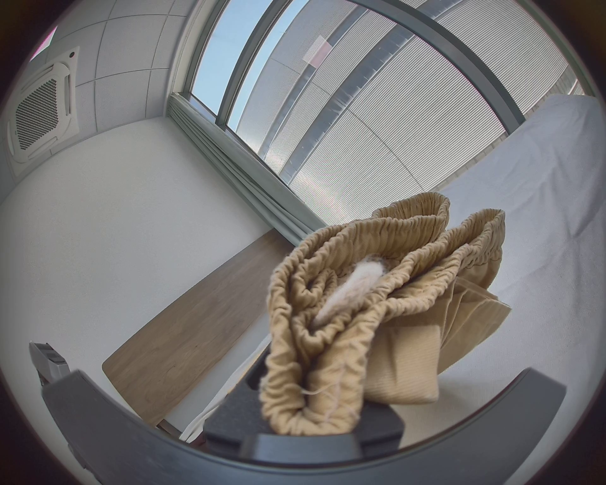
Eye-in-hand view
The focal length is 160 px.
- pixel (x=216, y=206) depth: 118.0 centimeters.
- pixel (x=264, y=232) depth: 129.8 centimeters.
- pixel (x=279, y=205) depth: 117.1 centimeters.
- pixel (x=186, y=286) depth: 80.7 centimeters.
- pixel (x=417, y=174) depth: 75.2 centimeters.
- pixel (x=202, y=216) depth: 107.7 centimeters.
